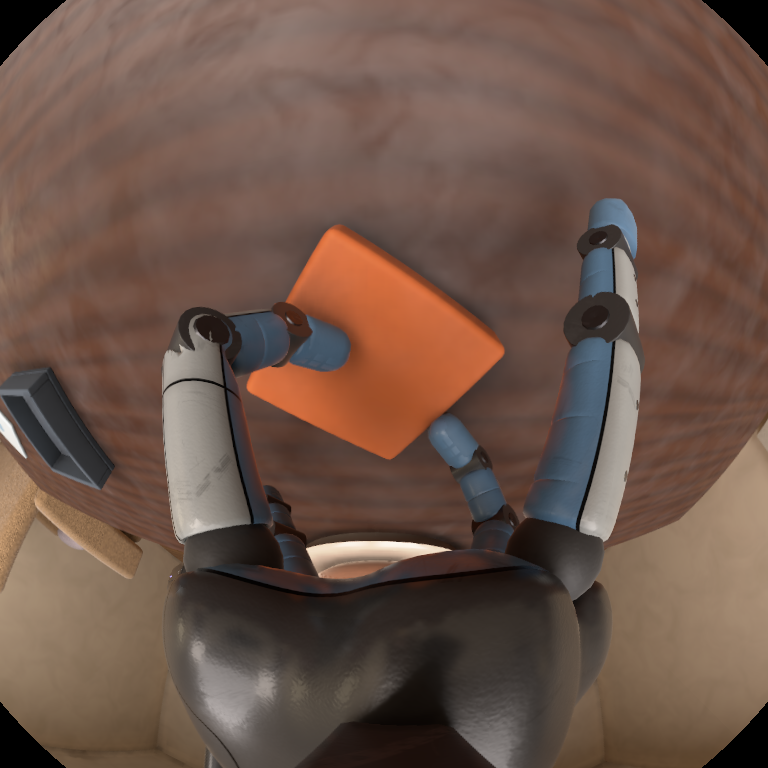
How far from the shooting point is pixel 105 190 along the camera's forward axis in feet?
0.278

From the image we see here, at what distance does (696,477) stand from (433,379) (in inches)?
18.59

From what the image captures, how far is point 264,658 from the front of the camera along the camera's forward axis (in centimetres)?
2.4

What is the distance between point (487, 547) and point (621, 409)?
8.3 cm

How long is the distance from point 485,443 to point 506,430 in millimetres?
16

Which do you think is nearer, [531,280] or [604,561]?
[531,280]

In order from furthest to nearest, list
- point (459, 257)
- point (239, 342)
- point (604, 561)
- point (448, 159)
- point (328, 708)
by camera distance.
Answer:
point (604, 561), point (459, 257), point (448, 159), point (239, 342), point (328, 708)

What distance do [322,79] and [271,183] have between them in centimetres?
4.9

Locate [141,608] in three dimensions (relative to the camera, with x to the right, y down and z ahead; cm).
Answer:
(-295.3, 273.3, 204.9)

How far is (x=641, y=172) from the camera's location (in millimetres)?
80

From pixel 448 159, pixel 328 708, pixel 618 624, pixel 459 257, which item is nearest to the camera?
pixel 328 708

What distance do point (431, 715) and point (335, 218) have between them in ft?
0.449

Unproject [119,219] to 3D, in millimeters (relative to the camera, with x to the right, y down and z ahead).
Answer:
(-138, -86, 96)

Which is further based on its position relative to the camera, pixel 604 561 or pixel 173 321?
pixel 604 561

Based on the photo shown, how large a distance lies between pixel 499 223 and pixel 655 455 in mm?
279

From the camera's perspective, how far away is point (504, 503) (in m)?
0.124

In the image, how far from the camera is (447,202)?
0.339ft

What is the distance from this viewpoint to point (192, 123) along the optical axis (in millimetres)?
75

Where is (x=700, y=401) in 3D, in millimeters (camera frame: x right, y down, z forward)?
(290, 16, 164)

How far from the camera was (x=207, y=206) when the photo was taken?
101 millimetres

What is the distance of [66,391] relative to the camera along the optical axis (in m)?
0.169

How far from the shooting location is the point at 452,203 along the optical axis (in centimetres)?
10.3

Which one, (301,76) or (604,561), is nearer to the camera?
(301,76)
